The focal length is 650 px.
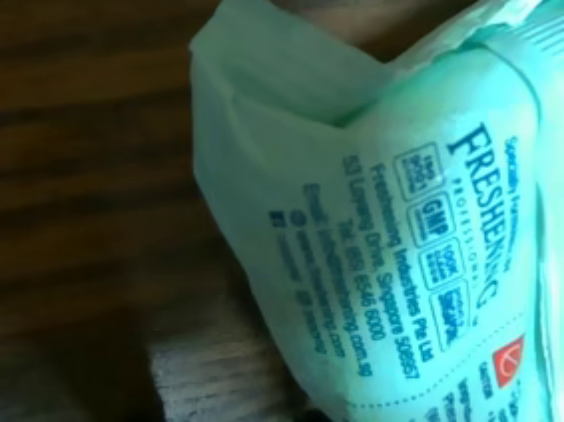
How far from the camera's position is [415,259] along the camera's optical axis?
71 mm

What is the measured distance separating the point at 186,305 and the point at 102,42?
3.8 cm

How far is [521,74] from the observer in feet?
0.24

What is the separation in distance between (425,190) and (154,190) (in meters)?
0.04

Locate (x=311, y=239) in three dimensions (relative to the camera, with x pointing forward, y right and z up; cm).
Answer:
(6.9, 0.3, -0.3)

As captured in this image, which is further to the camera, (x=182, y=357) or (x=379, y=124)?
(x=182, y=357)

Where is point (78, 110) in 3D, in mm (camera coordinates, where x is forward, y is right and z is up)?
(78, -25, 12)

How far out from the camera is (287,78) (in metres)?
0.07

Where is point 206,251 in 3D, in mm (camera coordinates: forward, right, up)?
(90, -11, -6)

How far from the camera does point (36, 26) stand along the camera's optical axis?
7.3 centimetres

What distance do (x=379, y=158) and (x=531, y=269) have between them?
0.03 metres

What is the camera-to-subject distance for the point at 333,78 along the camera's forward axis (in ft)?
0.23

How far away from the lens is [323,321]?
73 millimetres

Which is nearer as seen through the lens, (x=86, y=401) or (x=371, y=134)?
(x=371, y=134)

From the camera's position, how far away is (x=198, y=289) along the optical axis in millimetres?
91

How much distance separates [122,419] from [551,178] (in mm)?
67

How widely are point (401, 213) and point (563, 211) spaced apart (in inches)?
0.98

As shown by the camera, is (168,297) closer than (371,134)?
No

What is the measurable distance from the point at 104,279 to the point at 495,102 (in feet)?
0.18

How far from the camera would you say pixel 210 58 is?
67 mm

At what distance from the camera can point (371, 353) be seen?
7.4 cm
